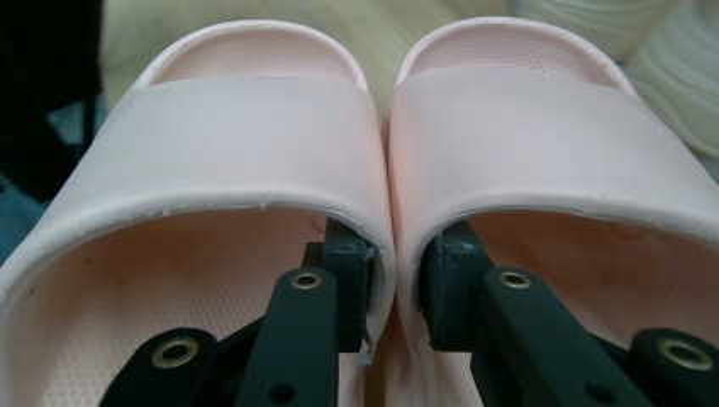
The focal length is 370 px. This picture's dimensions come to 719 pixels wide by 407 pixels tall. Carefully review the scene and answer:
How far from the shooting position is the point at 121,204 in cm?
7.6

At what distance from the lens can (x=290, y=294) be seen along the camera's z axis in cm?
6.8

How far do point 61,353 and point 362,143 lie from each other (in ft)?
0.348

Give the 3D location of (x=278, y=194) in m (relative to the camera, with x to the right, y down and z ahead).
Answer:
(-0.017, -0.002, 0.082)

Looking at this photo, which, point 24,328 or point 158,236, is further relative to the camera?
point 158,236

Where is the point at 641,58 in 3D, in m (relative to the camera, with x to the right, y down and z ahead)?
(0.147, -0.076, 0.189)

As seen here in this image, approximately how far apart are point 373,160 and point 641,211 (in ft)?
0.214

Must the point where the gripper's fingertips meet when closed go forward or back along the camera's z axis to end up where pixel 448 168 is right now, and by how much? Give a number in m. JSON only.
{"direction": "back", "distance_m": 0.025}

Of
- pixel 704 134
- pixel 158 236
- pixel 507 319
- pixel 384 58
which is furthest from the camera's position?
pixel 384 58

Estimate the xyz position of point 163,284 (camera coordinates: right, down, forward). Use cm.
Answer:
(-8.1, 3.3, 15.3)

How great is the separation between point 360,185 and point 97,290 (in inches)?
3.92

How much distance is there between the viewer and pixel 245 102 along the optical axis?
0.108 m

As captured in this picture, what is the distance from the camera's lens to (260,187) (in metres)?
0.081

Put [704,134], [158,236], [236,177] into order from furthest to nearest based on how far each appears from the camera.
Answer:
1. [704,134]
2. [158,236]
3. [236,177]

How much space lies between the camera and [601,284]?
0.476ft

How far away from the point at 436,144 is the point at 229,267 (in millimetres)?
116

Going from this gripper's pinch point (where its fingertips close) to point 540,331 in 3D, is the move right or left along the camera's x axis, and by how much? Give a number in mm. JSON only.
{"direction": "right", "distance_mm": 20}

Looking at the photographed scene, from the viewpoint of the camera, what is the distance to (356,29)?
29.8 cm

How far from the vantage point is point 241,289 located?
0.165 meters

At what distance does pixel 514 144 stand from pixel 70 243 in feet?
0.329

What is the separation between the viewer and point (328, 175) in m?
0.089

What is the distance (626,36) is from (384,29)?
6.41 inches

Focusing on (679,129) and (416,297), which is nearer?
(416,297)

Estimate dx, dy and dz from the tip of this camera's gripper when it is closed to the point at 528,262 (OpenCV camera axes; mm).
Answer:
(67, 17, 51)

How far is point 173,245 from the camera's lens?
0.158 metres

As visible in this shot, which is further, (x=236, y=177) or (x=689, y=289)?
(x=689, y=289)

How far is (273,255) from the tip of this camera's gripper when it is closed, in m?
0.077
